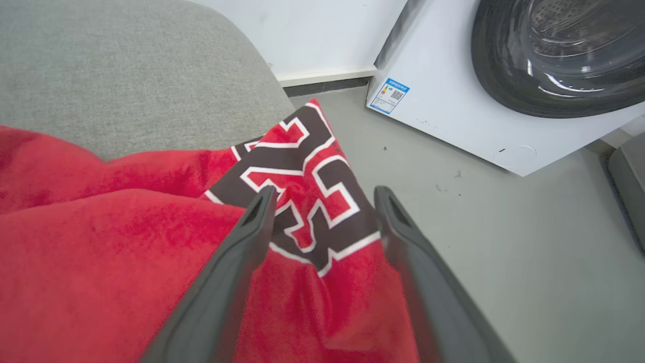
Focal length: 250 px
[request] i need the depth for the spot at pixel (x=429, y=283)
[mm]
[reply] About 66 millimetres.
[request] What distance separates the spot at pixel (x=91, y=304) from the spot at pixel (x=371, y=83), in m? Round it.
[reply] About 0.84 metres.
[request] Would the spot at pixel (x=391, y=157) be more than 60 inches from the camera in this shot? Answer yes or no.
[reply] No.
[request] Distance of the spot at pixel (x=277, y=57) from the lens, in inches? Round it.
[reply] About 23 inches.
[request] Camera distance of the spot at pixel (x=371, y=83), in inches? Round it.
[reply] About 32 inches.
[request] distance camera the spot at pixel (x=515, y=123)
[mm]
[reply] About 710 millimetres.
